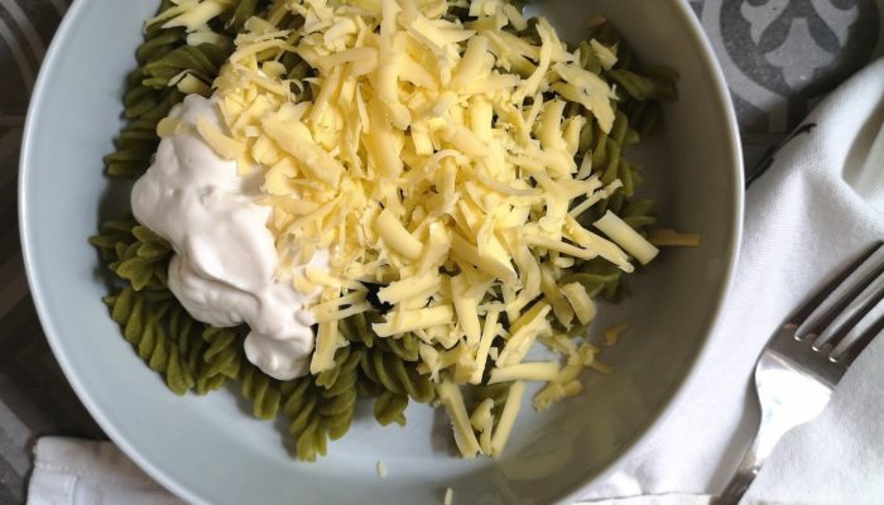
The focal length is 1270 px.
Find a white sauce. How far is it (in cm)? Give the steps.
Pixel: (222, 246)
Edge pixels: (172, 110), (293, 378)
Apparent size = sqrt((293 - 172)^2 + (378 - 110)^2) = 294 px
Real size ≈ 7.3 cm
Depth = focal length * real size / apparent size = 1270 * 7.3 / 294 = 31.5 cm
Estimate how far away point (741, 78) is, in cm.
36.8
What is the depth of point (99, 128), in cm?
33.9
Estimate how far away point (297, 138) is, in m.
0.309
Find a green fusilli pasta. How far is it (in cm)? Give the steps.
Pixel: (322, 405)
Edge pixels: (296, 455), (352, 351)
Apparent size = sqrt((352 - 296)^2 + (455 - 351)^2) = 118 px
Real size ≈ 3.2 cm
Depth = focal length * real size / apparent size = 1270 * 3.2 / 118 = 34.4 cm
